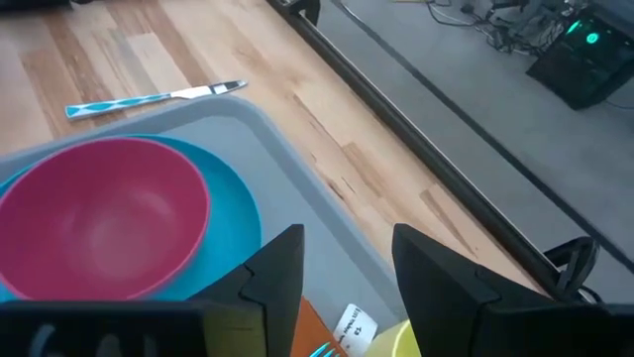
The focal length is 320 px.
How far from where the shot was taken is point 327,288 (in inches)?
13.48

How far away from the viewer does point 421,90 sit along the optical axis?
81.03 inches

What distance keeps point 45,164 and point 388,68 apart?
2.097 m

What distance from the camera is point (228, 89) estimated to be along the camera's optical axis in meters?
0.469

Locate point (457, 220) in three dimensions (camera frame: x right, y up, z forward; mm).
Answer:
(187, -54, 432)

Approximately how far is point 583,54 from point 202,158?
279.7 centimetres

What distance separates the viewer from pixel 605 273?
5.117ft

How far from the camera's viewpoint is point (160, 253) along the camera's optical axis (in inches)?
11.78

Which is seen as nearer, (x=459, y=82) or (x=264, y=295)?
(x=264, y=295)

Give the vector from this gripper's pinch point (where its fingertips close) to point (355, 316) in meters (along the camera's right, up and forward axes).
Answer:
(0.027, -0.120, 0.219)

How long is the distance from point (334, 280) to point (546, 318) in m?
0.318

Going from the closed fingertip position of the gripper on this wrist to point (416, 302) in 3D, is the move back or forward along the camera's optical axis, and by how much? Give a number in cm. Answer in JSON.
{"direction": "back", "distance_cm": 2.4}

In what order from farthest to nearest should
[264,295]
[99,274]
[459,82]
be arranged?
[459,82] → [99,274] → [264,295]

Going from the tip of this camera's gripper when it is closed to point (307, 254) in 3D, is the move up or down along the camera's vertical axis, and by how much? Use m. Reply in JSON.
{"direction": "down", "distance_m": 0.063}

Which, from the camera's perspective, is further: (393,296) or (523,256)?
(523,256)

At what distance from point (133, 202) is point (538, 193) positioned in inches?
79.10

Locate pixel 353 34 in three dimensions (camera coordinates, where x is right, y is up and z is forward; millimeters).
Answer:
(246, 1024, 2256)

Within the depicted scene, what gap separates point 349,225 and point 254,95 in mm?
243

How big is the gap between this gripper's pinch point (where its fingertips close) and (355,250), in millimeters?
264

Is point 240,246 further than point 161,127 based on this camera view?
No

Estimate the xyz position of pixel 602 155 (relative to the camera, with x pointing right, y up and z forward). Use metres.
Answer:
(1.869, 0.166, 2.097)

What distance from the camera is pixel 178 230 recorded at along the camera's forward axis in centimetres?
30.7

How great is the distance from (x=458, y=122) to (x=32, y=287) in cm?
206.4

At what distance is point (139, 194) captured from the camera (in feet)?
1.062

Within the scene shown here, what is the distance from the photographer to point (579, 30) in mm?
2168

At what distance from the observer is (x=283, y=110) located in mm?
473

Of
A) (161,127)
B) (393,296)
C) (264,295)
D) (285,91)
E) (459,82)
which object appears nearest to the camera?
(264,295)
